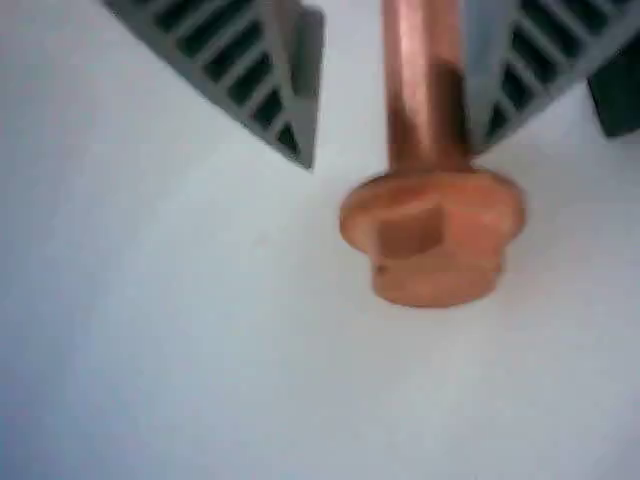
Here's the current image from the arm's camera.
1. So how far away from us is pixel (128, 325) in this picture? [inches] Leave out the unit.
5.5
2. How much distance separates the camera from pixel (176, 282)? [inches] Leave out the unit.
5.4
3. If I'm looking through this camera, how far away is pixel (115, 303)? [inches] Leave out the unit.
5.4
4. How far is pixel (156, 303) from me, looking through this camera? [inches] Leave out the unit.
5.4
